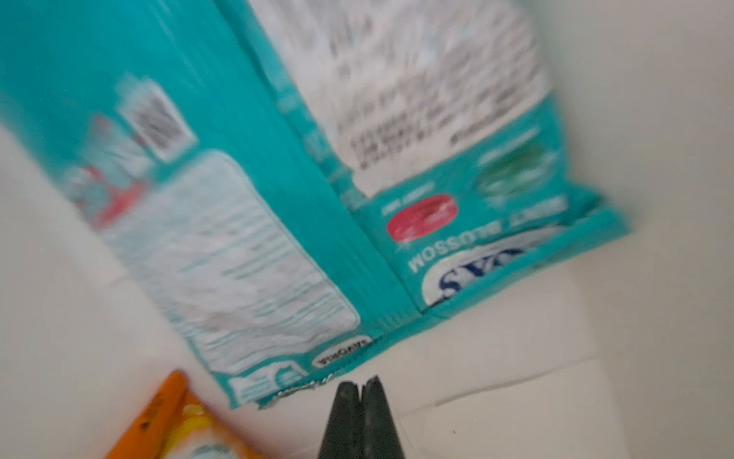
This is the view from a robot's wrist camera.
(1) Could you tell me how far apart the spot at [513, 359] and the spot at [60, 378] really are, in mm?
Solution: approx. 175 millimetres
(2) How distant is the spot at [442, 238] from the spot at [471, 382], in mm?
Solution: approx. 68 millimetres
(3) The spot at [60, 378] — depth, in mm?
Solution: approx. 124 millimetres
(4) Is the spot at [312, 332] more than 200 millimetres from where the picture was taken? True or false?
Solution: false
(5) How far does the spot at [312, 332] sit from the spot at [615, 43], in mm?
Solution: approx. 116 millimetres
(6) Which sits closer to the camera, the spot at [513, 359] or the spot at [442, 238], in this frame?
Solution: the spot at [442, 238]
(7) Now determine: the spot at [615, 43] or the spot at [471, 382], which is farther from the camera?
Solution: the spot at [471, 382]
(8) Camera distance of the spot at [236, 280], in mm?
Solution: approx. 88 millimetres
